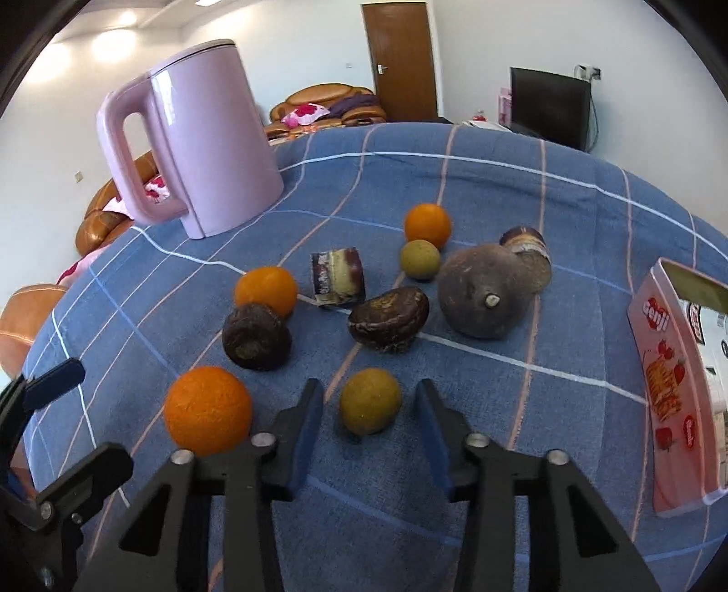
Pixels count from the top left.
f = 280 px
Moving the pink kettle over to the small yellow-green fruit at (371,406) requires a horizontal shift in the frame to the right.
The pink kettle is the target; the vertical direction the small yellow-green fruit at (371,406) needs to travel in the image is up.
With the small yellow-green fruit at (371,406) as reference, camera depth of the pink kettle: farther.
